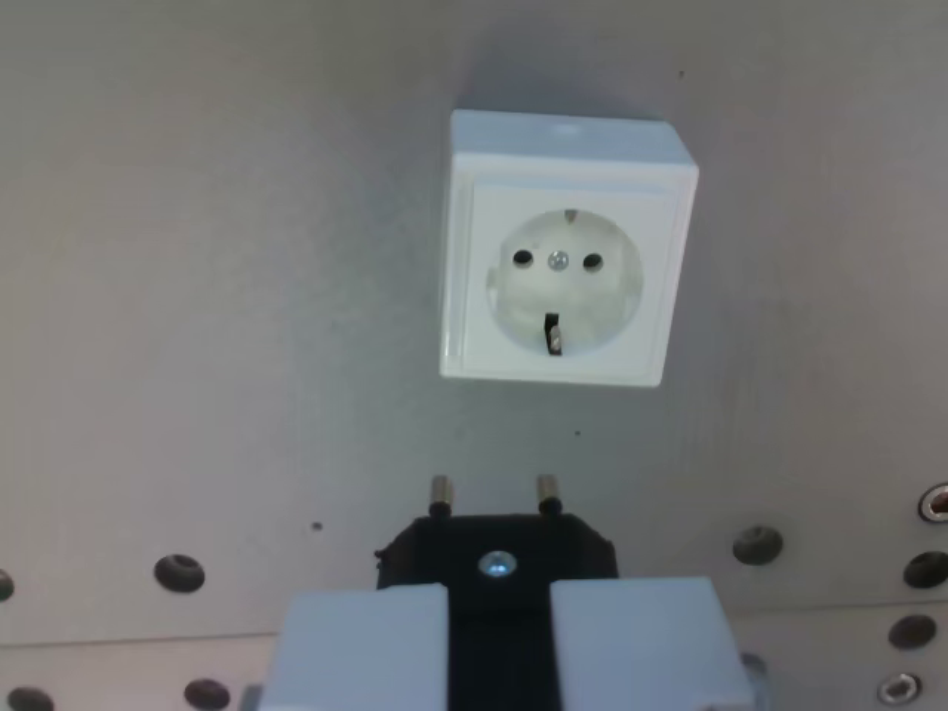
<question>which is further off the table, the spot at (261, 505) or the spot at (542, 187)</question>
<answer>spot at (542, 187)</answer>
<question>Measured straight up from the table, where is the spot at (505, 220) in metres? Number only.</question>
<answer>0.052</answer>
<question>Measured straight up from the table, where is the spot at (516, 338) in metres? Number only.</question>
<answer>0.049</answer>
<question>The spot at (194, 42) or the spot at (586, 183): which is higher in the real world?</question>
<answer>spot at (586, 183)</answer>
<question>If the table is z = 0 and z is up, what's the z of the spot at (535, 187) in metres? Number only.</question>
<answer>0.051</answer>
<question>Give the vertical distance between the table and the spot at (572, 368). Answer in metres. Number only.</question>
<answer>0.051</answer>
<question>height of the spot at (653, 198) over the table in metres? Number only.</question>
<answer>0.051</answer>
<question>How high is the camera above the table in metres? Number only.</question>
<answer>0.263</answer>
